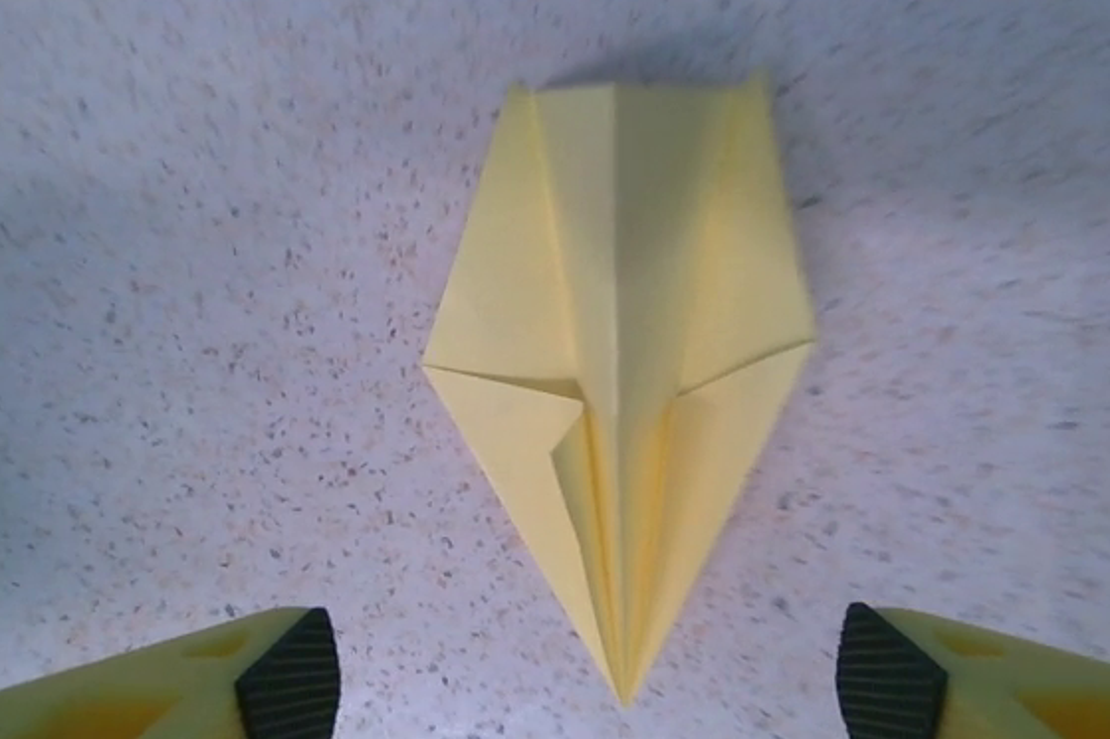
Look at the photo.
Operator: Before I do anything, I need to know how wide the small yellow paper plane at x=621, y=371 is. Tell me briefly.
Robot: Around 11.7 cm across.
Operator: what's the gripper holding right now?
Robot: Nothing, the jaws are empty.
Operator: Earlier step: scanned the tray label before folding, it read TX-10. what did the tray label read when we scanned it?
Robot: The tray label read TX-10.
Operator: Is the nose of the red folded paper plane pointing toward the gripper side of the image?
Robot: The nose does point toward the gripper side, but the plane is yellow, not red.
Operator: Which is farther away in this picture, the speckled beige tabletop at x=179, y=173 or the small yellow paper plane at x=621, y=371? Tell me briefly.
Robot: The speckled beige tabletop, I'd say.
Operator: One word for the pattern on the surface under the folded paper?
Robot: Speckled
